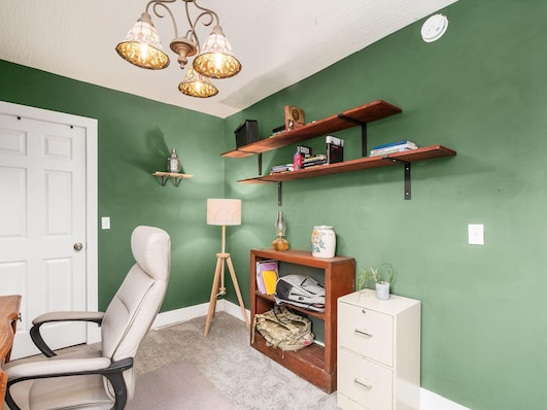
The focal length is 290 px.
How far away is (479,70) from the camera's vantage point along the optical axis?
68.4 inches

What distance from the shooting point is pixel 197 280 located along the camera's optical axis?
339cm

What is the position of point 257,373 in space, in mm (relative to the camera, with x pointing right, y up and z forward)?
(-134, -1322, 2215)

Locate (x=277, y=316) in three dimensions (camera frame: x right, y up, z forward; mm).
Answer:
(31, -995, 2539)

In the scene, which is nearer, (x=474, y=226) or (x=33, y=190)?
(x=474, y=226)

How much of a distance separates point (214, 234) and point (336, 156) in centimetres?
195

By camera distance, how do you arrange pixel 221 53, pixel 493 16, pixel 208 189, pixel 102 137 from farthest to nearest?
pixel 208 189 > pixel 102 137 > pixel 493 16 > pixel 221 53

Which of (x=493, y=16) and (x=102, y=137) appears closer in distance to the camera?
(x=493, y=16)

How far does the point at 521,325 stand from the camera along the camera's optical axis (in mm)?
1548

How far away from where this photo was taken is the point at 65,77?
2600mm

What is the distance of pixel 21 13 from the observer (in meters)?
1.79

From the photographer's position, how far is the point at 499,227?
163cm

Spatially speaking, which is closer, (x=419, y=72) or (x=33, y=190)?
(x=419, y=72)

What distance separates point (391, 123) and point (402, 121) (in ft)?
0.23

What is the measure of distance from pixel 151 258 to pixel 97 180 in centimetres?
190

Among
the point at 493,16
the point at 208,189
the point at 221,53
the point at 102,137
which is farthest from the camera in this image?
the point at 208,189

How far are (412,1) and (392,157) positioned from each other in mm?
922

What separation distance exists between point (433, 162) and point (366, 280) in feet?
3.05

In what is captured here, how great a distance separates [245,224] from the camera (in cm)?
337

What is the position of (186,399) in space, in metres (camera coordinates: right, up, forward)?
(-0.59, -1.31, 1.88)

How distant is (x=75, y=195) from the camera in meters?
2.61

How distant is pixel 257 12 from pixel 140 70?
4.07 ft

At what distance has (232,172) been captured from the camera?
3.56 meters
